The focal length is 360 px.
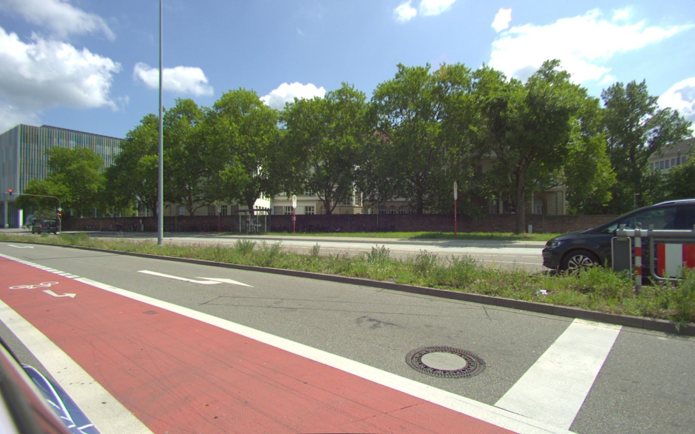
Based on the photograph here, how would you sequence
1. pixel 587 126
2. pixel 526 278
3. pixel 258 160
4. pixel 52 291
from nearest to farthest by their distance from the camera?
1. pixel 526 278
2. pixel 52 291
3. pixel 587 126
4. pixel 258 160

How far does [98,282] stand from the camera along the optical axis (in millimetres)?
8669

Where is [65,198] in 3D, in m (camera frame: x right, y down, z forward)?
(-48.97, -3.01, 63.92)

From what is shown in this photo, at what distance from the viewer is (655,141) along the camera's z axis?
2063 inches

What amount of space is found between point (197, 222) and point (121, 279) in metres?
44.6

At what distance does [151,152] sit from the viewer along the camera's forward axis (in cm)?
4687

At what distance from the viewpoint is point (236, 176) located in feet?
138

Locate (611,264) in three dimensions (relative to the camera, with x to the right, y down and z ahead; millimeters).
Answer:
(5322, 927, 7126)

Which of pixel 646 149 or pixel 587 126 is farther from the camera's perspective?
pixel 646 149

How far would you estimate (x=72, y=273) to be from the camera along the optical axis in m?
10.4

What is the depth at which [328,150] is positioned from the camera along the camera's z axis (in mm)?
44533

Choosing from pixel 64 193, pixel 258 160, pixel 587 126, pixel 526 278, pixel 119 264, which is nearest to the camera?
pixel 526 278

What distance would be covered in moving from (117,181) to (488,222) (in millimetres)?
47097

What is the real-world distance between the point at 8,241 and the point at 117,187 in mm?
26866

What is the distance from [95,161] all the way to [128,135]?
33.2 m

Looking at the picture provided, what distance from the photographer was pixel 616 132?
52.8 m

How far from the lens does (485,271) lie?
690cm

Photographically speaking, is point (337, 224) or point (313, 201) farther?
point (313, 201)

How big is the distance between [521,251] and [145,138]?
4429 centimetres

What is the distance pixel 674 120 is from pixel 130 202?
81074 mm

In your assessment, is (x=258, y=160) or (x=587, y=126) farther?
(x=258, y=160)

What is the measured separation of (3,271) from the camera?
11.0 metres

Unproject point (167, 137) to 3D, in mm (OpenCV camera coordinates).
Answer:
(-24622, -10695, 51002)
